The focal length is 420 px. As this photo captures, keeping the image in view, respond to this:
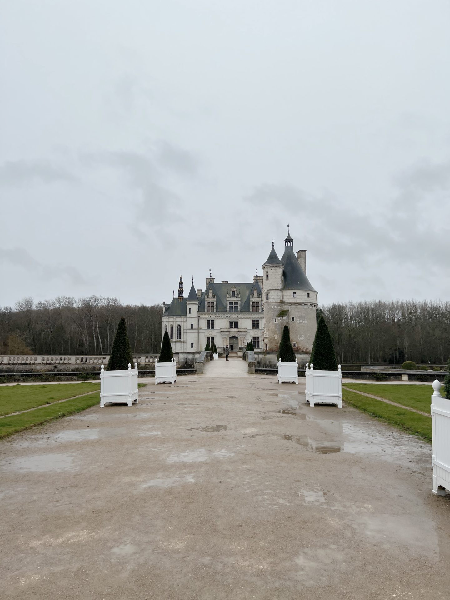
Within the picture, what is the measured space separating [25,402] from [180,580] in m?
13.5

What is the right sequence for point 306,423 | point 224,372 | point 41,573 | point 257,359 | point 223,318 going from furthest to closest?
point 223,318
point 257,359
point 224,372
point 306,423
point 41,573

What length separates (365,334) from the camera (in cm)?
6600

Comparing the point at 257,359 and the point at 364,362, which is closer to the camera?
the point at 257,359

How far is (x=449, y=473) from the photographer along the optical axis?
17.5 ft

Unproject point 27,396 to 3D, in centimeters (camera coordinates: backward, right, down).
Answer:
(-1730, -815, 399)

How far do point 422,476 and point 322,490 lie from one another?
1.89m

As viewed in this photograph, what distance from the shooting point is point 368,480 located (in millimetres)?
6242

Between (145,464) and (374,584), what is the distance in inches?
173

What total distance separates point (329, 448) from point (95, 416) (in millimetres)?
7336

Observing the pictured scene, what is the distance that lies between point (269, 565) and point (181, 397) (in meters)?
13.4

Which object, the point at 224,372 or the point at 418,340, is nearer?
the point at 224,372

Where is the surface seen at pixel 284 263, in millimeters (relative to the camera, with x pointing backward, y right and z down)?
(-50625, 7143, -4429)

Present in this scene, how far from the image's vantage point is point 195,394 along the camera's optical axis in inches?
699

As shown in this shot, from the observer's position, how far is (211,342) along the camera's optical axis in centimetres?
5922

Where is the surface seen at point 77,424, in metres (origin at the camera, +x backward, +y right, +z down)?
(-11.29, -3.96, 3.34)

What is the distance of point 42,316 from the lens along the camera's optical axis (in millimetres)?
76812

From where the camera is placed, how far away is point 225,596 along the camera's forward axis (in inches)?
129

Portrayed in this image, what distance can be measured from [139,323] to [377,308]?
44478 millimetres

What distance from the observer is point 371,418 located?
1228 cm

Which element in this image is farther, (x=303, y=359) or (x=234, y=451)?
(x=303, y=359)

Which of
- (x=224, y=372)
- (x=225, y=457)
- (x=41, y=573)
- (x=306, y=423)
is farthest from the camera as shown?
(x=224, y=372)

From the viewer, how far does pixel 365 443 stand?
8812 millimetres
